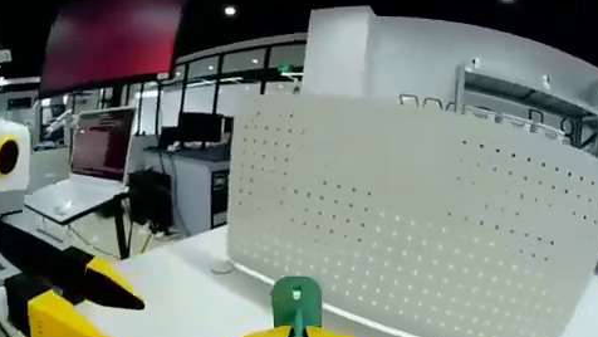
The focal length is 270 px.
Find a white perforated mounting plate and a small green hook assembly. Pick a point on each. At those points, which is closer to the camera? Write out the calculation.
White perforated mounting plate: at (420, 233), depth ≈ 36.5 cm
Small green hook assembly: at (297, 303), depth ≈ 12.5 cm
Compare the depths: 12.5 < 36.5
Answer: small green hook assembly
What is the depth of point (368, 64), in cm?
244.4
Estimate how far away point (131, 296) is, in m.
0.15
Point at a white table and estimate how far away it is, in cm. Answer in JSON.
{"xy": [181, 322], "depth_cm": 38.0}
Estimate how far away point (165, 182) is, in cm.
239.5
